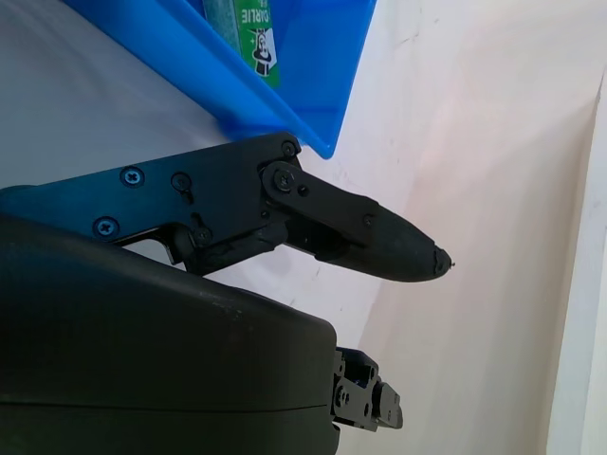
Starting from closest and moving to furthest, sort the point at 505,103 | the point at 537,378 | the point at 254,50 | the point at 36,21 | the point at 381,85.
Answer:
the point at 36,21, the point at 254,50, the point at 381,85, the point at 537,378, the point at 505,103

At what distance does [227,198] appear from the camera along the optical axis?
3.13 inches

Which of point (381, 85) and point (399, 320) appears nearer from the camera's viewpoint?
point (381, 85)

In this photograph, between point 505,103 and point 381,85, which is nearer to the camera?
point 381,85

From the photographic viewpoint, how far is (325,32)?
0.903 ft

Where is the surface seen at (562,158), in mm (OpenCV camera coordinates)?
(472, -131, 693)

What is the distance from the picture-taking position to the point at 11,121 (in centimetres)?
17.0

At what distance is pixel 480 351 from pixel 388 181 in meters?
0.37

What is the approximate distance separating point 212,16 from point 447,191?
67.8cm

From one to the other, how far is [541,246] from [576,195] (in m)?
0.11

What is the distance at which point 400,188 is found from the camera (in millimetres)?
547

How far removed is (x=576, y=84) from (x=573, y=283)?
1.441 ft

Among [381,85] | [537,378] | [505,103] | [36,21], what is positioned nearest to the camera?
[36,21]

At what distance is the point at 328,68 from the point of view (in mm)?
262

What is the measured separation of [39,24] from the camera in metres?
0.17

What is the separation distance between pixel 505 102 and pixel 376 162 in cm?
49.7

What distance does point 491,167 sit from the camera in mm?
761

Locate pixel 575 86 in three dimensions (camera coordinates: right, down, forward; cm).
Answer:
(51.7, -27.8, 72.4)

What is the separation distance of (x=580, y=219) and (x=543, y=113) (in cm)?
29.7

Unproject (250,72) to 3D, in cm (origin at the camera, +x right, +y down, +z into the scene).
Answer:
(-2.9, -7.4, 17.6)

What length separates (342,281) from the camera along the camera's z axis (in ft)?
1.46

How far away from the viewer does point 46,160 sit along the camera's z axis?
0.18 m
